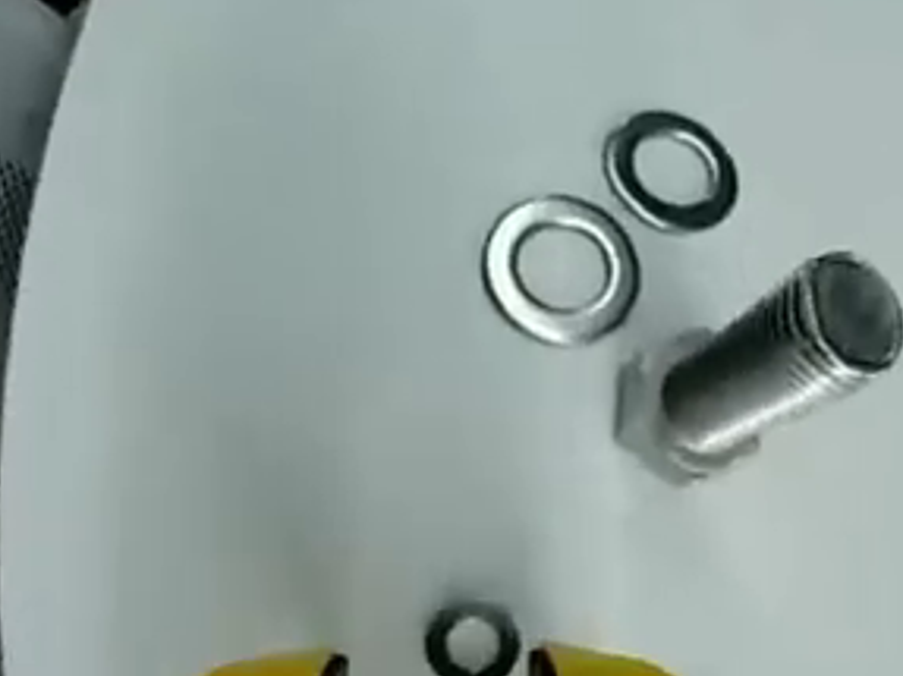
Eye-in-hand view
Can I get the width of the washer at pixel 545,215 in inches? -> approximately 1.5 in
